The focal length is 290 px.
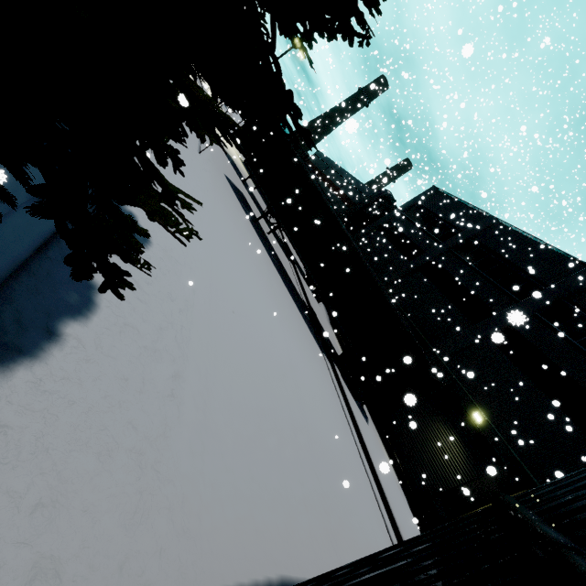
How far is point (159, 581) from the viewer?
2461 mm

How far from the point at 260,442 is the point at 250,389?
1.05m

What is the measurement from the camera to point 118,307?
3.72 m

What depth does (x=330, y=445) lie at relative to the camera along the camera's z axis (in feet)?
27.2

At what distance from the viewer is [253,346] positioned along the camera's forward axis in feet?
23.7

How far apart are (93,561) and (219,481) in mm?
1816

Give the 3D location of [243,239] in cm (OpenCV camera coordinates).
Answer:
(-212, -227, 1243)

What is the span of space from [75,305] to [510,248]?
25.2 meters

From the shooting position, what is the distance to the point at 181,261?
19.9 ft

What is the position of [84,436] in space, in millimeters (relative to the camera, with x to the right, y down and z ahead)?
(-1811, 1246, 2547)

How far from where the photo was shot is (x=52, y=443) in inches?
90.8

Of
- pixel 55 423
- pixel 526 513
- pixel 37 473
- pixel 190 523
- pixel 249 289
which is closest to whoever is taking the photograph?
pixel 526 513

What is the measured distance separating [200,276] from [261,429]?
3545mm

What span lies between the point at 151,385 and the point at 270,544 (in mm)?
2781

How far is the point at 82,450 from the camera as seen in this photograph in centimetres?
248

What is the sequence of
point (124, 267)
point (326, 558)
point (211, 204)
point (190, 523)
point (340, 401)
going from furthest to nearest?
point (340, 401) → point (211, 204) → point (326, 558) → point (124, 267) → point (190, 523)

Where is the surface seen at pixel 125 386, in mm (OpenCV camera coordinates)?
(-1825, 1025, 3199)

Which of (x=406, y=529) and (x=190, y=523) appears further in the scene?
(x=406, y=529)

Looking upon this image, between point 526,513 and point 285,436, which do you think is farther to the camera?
point 285,436

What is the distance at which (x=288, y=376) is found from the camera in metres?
8.34

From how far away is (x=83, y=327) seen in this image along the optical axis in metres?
3.11

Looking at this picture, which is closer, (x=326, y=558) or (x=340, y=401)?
(x=326, y=558)

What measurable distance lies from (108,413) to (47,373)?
0.66m
